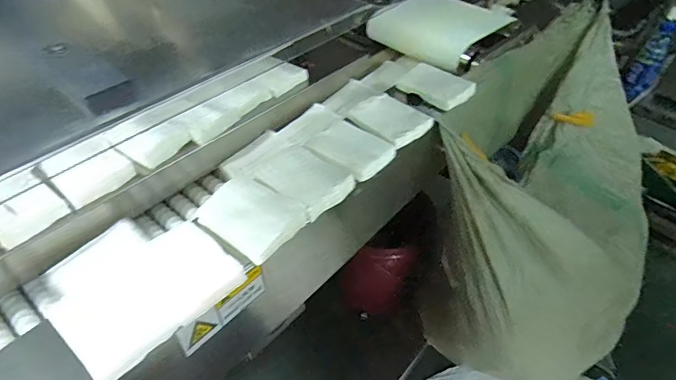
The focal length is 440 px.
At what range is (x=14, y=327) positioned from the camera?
0.47 metres

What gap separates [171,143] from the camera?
1.862 ft

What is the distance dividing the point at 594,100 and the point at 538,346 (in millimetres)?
576

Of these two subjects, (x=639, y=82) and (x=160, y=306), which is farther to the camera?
(x=639, y=82)

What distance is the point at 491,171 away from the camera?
27.37 inches

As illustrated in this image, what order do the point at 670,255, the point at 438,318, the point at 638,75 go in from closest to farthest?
the point at 438,318 → the point at 638,75 → the point at 670,255

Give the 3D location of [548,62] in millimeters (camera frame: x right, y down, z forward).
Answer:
(459, -279, 956)

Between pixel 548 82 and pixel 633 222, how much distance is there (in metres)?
0.37

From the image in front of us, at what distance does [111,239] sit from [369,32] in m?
0.60

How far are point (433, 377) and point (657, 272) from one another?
98.2 centimetres

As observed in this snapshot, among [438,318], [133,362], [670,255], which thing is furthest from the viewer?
[670,255]

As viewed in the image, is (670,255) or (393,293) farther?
(670,255)

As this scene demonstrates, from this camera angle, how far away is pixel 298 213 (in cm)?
47.3

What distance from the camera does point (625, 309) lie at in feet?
3.25

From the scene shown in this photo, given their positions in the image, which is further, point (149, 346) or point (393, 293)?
point (393, 293)

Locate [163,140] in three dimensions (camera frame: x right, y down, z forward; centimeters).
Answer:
(-22.4, -6.4, 56.1)

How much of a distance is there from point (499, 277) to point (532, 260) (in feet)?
0.22

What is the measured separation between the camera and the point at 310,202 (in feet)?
1.59

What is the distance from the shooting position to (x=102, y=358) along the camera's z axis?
366mm

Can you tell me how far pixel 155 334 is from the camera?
0.39 meters

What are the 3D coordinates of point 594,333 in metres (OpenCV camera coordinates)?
(0.594, 0.332, 1.011)

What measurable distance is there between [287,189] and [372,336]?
0.87m

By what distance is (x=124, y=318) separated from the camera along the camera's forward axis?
398 mm
